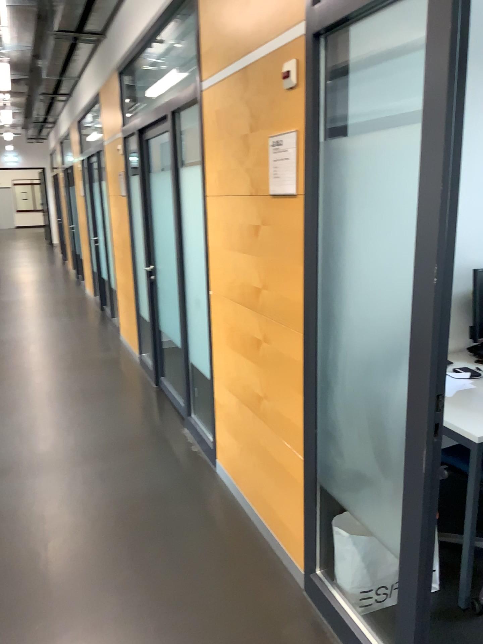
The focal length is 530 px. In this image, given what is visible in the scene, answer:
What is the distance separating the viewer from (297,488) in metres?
2.22

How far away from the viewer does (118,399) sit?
4207mm

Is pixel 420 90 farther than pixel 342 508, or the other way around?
pixel 420 90

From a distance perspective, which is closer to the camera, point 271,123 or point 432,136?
point 432,136

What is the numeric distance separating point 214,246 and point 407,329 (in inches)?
51.4

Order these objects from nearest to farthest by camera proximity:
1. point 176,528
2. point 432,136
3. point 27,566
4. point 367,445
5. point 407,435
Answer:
point 432,136, point 407,435, point 367,445, point 27,566, point 176,528

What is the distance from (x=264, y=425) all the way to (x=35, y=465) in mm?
1674

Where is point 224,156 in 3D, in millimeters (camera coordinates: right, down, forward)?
(-72, -694, 2332)

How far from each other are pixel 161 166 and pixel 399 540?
251 centimetres

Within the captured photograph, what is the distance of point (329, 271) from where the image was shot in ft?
6.08

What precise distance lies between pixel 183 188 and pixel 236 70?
0.77 metres

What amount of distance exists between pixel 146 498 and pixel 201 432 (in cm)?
68

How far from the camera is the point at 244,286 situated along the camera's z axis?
2.42 meters

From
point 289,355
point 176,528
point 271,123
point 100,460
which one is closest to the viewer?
point 271,123

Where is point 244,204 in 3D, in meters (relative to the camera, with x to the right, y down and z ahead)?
(0.02, -0.48, 2.31)

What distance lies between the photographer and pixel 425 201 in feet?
4.08

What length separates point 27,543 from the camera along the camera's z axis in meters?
2.51

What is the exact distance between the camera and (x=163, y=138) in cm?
315

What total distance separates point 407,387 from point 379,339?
0.20 metres

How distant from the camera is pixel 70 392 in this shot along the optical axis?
4.35m

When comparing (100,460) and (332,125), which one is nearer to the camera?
(332,125)

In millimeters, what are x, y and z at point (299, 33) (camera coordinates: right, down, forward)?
(196, -937, 1775)

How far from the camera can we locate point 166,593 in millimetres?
2172
